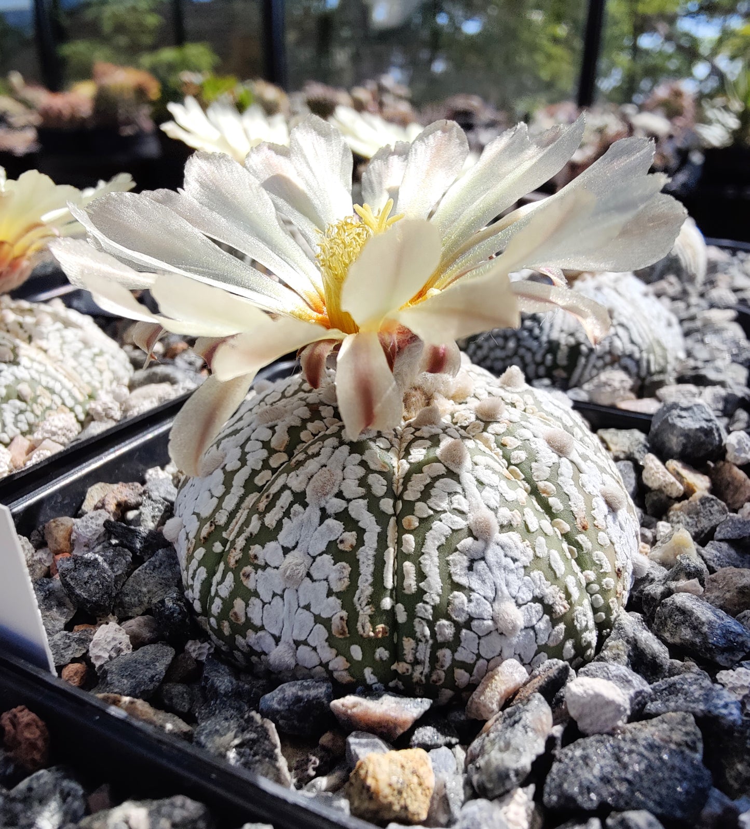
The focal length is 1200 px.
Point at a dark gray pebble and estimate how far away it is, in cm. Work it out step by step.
Location: (633, 770)
Endpoints: (545, 782), (701, 762)
Span in the image = sqrt((701 - 545)^2 + (782 - 762)^2) = 157 px
Actual span: about 1.8 cm
Distance = focal length * actual span / span in the image = 1200 * 1.8 / 157 = 13.8 cm
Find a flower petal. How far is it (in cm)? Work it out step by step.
Location: (586, 220)
Endpoints: (437, 283), (670, 198)
Span in the image = sqrt((670 - 437)^2 + (283 - 198)^2) = 248 px
Actual span: about 2.9 cm
Distance = focal length * actual span / span in the image = 1200 * 2.9 / 248 = 14.0 cm
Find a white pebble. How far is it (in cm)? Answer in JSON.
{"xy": [597, 705], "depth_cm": 14.3}
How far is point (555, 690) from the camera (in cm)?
14.8
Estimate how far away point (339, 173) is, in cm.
17.1
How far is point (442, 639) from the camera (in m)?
0.15
